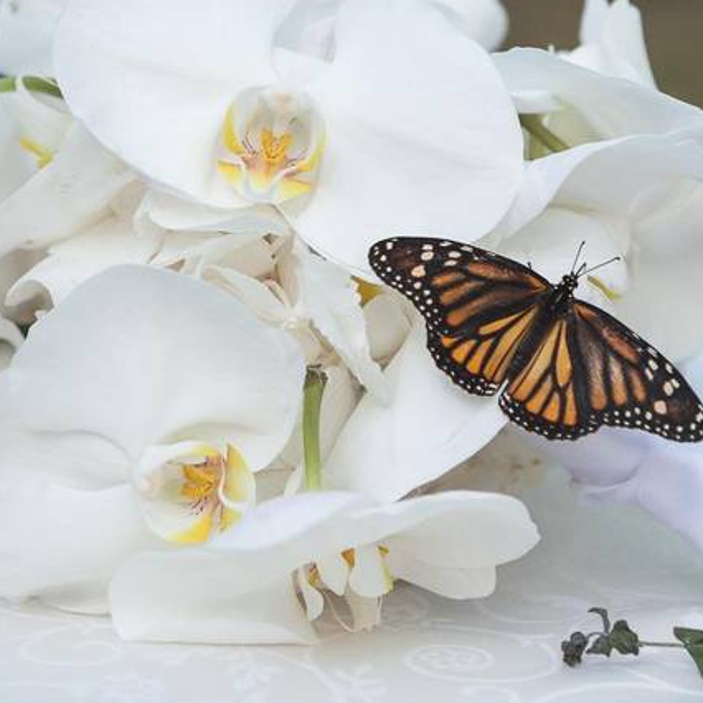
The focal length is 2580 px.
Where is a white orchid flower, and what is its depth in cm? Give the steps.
Location: (284, 104)
Edges: (63, 18), (518, 180)
Apparent size = √((518 - 63)² + (180 - 18)²) = 483 px
True size ≈ 11.6 cm
Depth = focal length × true size / apparent size = 2580 × 11.6 / 483 = 62.0 cm
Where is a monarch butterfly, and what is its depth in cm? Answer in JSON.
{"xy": [537, 344], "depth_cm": 59.2}
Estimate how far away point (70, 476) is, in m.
0.615
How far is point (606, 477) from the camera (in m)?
0.637
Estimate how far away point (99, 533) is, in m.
0.614
